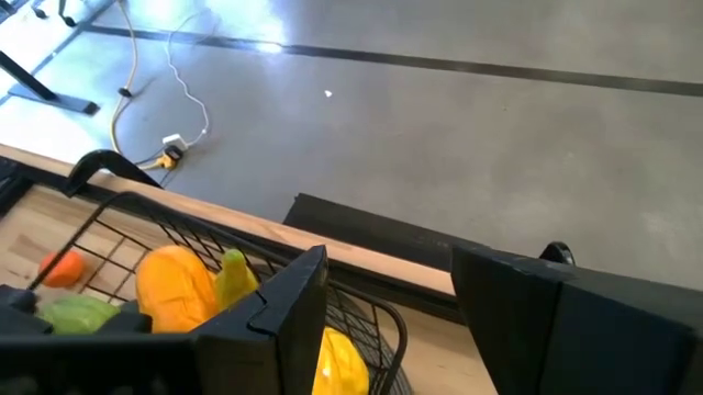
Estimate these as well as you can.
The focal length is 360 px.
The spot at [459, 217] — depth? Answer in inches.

The depth is 51.3 in.

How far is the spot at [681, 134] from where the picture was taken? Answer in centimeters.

Looks like 133.9 cm.

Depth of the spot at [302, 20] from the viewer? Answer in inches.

I'd estimate 84.1 in.

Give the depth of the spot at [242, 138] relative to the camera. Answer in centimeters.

170.4 cm.

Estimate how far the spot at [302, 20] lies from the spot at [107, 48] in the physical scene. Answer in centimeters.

roughly 134.3 cm

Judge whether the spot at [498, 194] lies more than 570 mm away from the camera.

yes

